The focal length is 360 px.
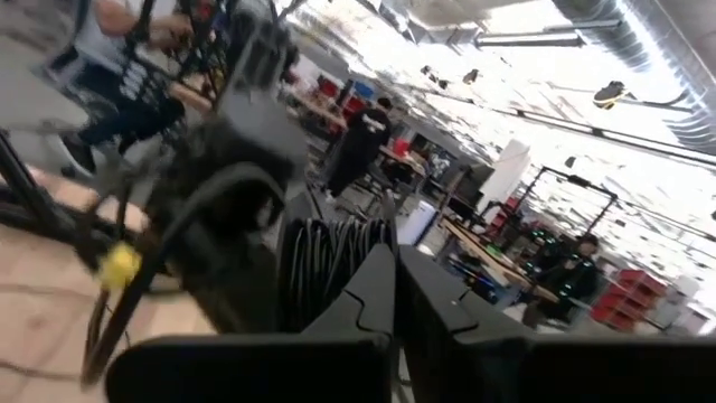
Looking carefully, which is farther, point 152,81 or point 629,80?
point 629,80

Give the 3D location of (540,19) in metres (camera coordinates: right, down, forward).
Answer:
(1.937, -1.892, 3.761)

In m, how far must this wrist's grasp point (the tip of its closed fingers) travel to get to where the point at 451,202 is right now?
4.142

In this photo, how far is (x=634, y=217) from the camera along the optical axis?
14.394 feet

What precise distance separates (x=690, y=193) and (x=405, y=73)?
12.593 feet

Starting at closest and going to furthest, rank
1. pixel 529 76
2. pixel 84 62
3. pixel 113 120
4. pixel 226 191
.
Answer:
pixel 226 191
pixel 84 62
pixel 113 120
pixel 529 76

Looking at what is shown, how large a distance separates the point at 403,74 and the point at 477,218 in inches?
103.51

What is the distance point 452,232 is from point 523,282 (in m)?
0.804

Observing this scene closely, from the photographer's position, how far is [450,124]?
17.531ft

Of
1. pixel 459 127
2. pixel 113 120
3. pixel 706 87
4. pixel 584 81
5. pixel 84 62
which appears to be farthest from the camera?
pixel 459 127

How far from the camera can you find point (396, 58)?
5.369 metres

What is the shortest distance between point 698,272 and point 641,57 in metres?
2.817

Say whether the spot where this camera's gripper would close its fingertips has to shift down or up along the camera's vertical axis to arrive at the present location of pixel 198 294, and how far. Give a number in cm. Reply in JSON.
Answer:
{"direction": "down", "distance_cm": 4.0}

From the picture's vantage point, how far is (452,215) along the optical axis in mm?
4077

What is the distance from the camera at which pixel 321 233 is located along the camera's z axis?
0.115m

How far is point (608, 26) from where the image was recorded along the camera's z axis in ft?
9.222

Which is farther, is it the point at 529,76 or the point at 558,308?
the point at 529,76

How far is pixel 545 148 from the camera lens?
4.739m

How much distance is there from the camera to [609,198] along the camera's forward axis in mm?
3319

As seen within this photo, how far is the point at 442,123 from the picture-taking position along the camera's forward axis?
17.627ft

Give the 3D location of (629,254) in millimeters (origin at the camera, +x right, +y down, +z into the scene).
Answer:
(3367, 680, 4413)

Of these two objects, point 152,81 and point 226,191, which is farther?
point 152,81

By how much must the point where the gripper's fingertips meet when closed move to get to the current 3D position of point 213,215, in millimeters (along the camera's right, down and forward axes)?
(-98, -9, 110)

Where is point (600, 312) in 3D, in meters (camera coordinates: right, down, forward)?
(3.052, 1.419, 4.479)

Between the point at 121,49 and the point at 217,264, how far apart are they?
2.269 meters

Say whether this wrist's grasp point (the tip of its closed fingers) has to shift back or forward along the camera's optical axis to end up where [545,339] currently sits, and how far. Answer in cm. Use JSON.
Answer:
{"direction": "back", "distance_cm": 7.3}

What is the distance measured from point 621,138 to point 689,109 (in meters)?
0.967
